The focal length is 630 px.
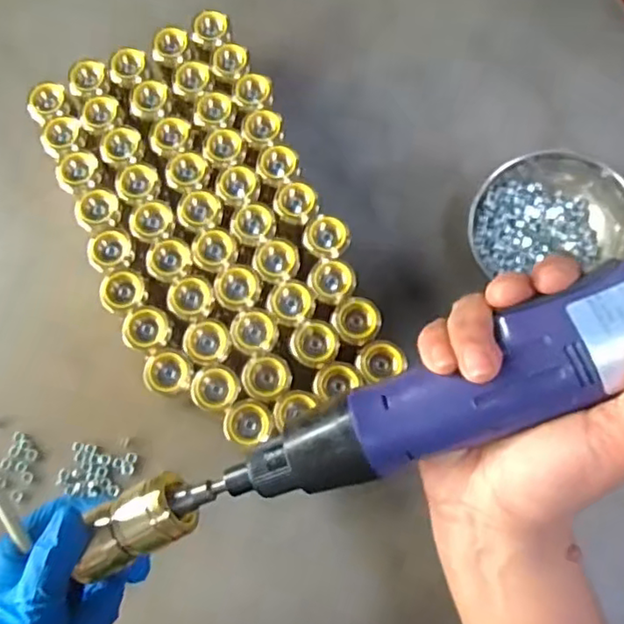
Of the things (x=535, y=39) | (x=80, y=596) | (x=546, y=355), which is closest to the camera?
(x=546, y=355)

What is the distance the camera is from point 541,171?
1.599 feet

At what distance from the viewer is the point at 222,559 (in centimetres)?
43.9

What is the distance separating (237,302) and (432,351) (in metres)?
0.201

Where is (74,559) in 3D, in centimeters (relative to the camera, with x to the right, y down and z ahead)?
(-11.0, 11.4, 28.9)

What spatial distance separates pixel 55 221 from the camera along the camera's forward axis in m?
0.494

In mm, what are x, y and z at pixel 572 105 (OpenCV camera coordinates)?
(216, -172, 527)

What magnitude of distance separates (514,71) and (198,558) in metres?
0.457

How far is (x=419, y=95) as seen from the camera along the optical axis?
52.4cm

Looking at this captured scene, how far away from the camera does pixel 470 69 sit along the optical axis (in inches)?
20.74

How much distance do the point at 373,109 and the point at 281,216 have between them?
0.147 m

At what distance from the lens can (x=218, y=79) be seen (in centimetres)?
47.1

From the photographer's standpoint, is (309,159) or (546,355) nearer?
(546,355)

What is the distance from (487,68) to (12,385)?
1.511ft

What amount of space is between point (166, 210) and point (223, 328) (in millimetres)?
96

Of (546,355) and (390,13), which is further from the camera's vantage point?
(390,13)

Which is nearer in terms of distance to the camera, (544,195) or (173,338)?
(173,338)

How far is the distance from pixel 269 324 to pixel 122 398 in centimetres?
12.9

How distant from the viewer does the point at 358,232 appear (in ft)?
1.618

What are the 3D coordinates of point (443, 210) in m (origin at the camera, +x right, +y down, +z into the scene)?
(0.103, -0.081, 0.503)

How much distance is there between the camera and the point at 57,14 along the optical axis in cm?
50.5

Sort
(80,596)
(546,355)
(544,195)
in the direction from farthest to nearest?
(544,195), (80,596), (546,355)

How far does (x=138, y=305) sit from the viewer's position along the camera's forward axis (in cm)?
42.0
